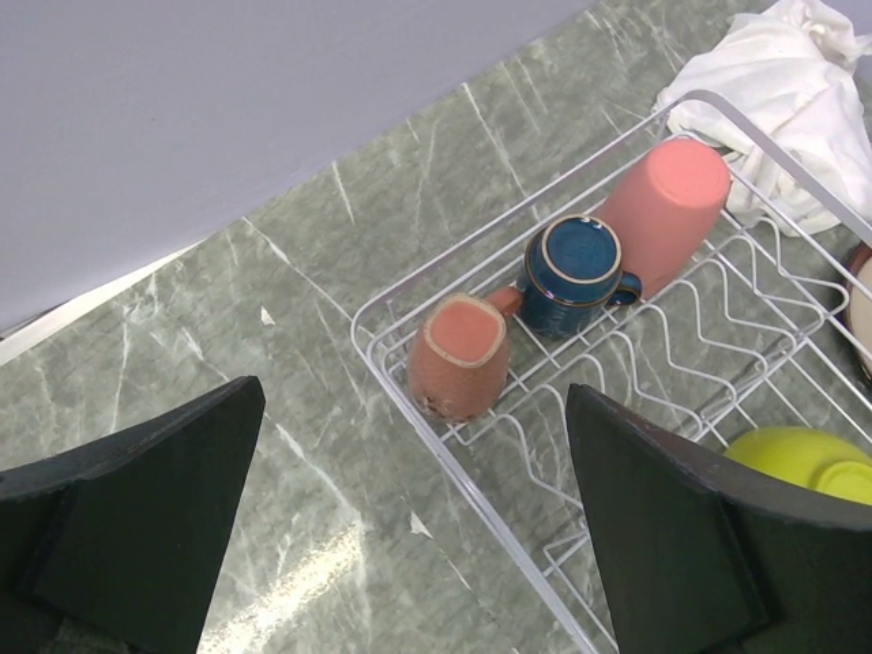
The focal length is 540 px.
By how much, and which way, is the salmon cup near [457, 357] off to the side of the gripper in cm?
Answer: right: 1.7 cm
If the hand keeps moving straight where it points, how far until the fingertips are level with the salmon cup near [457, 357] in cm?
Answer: approximately 9.6 cm
